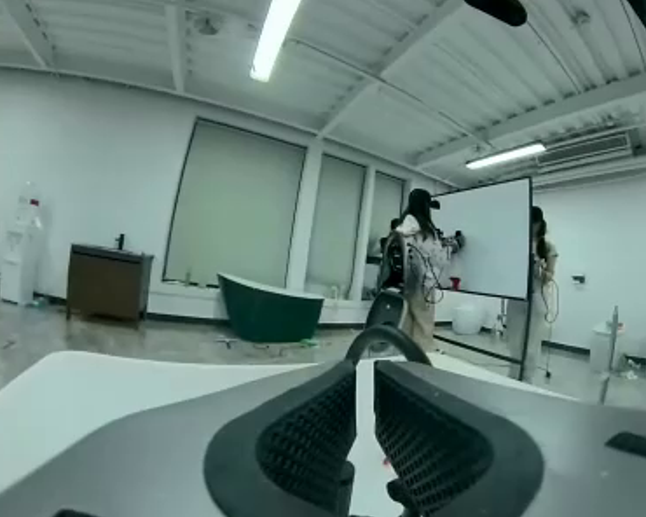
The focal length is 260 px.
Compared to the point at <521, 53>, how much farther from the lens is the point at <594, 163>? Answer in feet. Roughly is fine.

around 3 ft

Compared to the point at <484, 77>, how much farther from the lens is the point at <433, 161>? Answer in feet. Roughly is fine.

around 5 ft

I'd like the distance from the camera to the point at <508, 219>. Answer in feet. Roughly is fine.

around 6 ft

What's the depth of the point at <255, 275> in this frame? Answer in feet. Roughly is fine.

around 11 ft

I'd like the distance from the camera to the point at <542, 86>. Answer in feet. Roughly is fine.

around 6 ft

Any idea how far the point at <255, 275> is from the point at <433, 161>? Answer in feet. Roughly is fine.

around 10 ft

